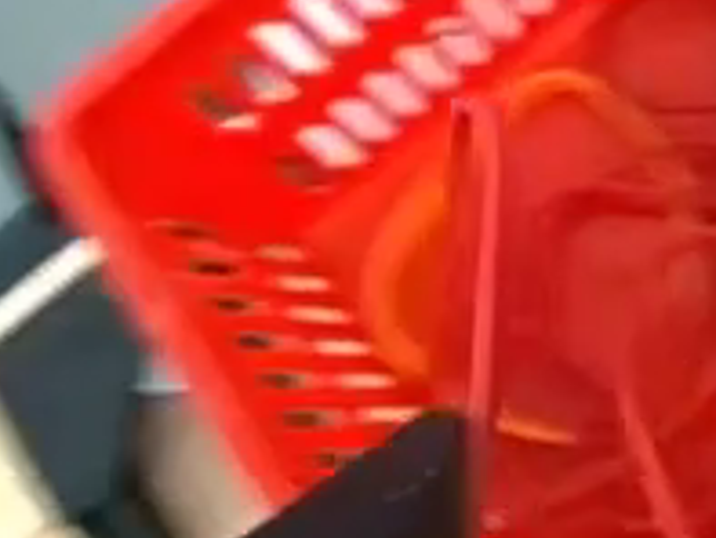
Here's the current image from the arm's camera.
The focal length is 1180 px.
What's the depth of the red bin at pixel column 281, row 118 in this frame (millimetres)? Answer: 193
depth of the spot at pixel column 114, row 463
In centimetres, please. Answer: 35.7
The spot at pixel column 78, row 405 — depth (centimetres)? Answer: 36.3
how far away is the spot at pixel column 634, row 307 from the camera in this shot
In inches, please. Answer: 7.7
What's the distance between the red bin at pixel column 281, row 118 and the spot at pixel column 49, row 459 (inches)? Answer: 8.0
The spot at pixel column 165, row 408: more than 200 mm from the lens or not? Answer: yes
